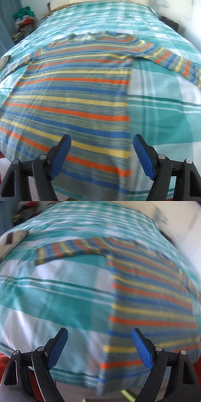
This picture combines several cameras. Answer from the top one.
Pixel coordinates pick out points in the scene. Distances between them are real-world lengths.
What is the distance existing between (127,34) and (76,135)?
39.1 centimetres

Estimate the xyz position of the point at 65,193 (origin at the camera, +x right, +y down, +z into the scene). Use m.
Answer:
(-0.053, 0.135, 0.098)

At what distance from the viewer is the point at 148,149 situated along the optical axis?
0.076m

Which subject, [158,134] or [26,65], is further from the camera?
[26,65]

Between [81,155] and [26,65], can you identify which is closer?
[81,155]

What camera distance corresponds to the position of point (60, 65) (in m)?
0.263

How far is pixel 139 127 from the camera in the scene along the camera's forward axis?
14.5cm

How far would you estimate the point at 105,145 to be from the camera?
13.5 cm

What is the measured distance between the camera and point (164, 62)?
0.225 m

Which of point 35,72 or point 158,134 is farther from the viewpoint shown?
point 35,72

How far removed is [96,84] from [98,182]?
0.169 meters

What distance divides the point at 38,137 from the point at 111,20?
0.828m

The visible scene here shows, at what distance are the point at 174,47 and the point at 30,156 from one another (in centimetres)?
52.4

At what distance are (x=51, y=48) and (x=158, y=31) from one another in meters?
0.534

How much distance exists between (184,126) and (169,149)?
0.053m

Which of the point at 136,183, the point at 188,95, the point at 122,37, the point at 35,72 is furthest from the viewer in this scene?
the point at 122,37

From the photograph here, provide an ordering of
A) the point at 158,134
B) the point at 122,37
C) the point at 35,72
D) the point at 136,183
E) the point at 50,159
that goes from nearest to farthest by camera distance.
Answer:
the point at 50,159 → the point at 136,183 → the point at 158,134 → the point at 35,72 → the point at 122,37

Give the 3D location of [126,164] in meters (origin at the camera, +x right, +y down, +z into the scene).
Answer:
(0.034, 0.085, 0.115)

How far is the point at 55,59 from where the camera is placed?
0.294 meters

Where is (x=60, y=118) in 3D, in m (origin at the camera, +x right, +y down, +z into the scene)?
(-0.069, 0.030, 0.167)

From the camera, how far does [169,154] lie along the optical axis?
0.111 metres

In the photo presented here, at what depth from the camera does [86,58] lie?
0.266m

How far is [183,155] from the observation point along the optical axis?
0.101 metres
